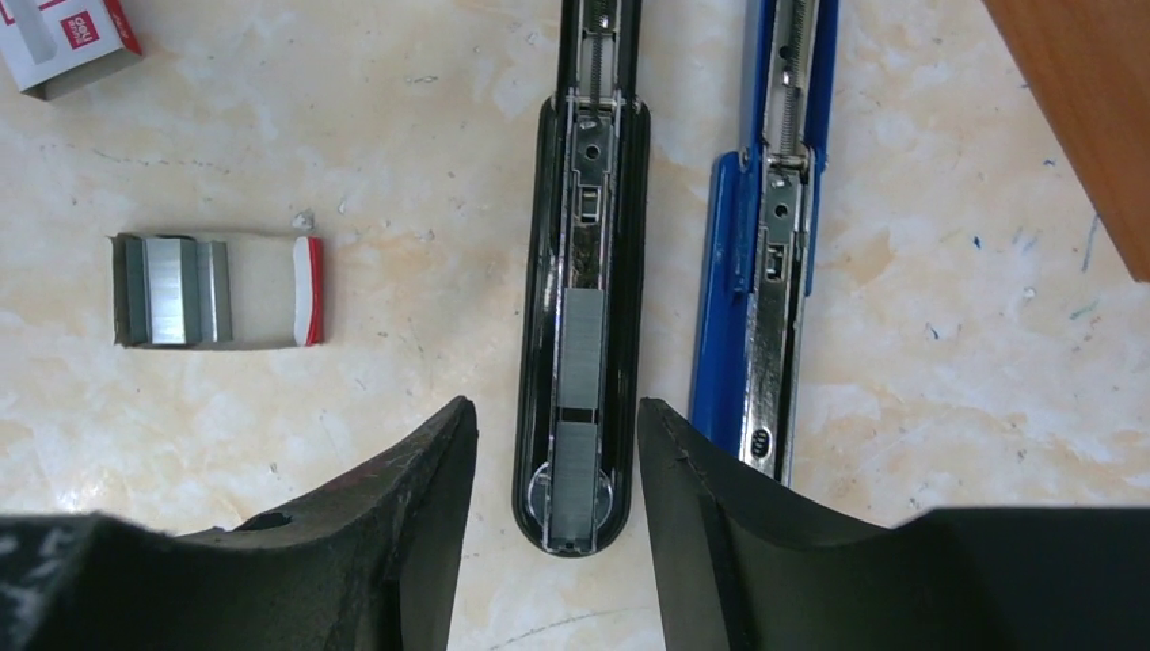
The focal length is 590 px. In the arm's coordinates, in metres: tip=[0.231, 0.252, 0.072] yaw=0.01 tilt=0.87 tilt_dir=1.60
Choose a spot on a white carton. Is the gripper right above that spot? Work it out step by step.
White carton: pixel (69, 41)
Spot straight below the gripper: (563, 398)
Error right in the image ~ -0.165 m
Error up in the image ~ 0.116 m
Image right, in the arm's axes = (cos(yaw), sin(yaw)) = (cos(0.01), sin(0.01)) = (1.000, 0.010)
Image up, in the arm's axes = (-sin(yaw), cos(yaw)) = (-0.010, 1.000)
Move = error right * image right + error up * image up = -0.165 * (1.000, 0.010) + 0.116 * (-0.010, 1.000) = (-0.166, 0.114) m
Target = tip + move = (0.231, 0.252) + (-0.166, 0.114) = (0.065, 0.366) m
Distance to move = sqrt((-0.166)**2 + 0.114**2) = 0.201 m
Lined up (within 0.02 m)? 0.201 >= 0.02, so no
